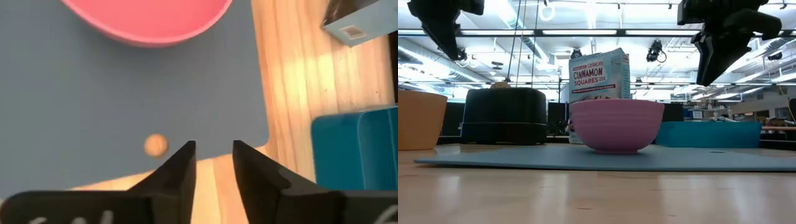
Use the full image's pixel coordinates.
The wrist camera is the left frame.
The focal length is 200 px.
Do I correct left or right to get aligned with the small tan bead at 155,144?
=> Left.
